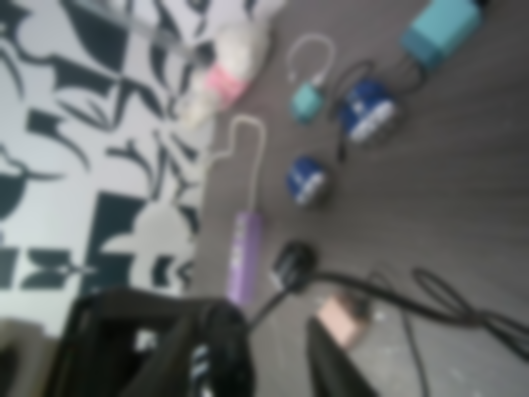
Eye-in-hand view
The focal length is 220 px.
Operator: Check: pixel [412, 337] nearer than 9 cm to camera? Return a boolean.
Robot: false
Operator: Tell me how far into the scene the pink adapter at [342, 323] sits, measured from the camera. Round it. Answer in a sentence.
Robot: The range from the camera to the pink adapter at [342, 323] is 24 cm.
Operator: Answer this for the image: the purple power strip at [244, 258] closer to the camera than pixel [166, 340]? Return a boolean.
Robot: false
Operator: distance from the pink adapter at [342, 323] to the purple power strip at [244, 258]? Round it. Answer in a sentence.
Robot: Between the pink adapter at [342, 323] and the purple power strip at [244, 258], the distance is 21 cm.
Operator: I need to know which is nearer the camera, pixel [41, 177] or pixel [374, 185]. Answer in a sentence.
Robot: From the camera's viewpoint, the closer of pixel [41, 177] and pixel [374, 185] is pixel [374, 185].
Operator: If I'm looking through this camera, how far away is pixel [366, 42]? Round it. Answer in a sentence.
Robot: The camera sees pixel [366, 42] at a depth of 31 cm.
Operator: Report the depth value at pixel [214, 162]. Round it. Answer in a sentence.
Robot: Seen from the camera, pixel [214, 162] lies at a depth of 70 cm.
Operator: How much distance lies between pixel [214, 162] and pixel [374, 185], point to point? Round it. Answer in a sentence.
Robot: From pixel [214, 162] to pixel [374, 185] it is 53 cm.
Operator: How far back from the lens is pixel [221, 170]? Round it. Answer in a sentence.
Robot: In camera coordinates, pixel [221, 170] has a depth of 65 cm.
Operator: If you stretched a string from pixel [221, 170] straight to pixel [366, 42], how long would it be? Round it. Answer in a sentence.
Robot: Pixel [366, 42] lies at a distance from pixel [221, 170] of about 45 cm.
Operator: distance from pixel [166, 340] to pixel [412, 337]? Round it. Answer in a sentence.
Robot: Going straight from pixel [166, 340] to pixel [412, 337] covers 23 cm.
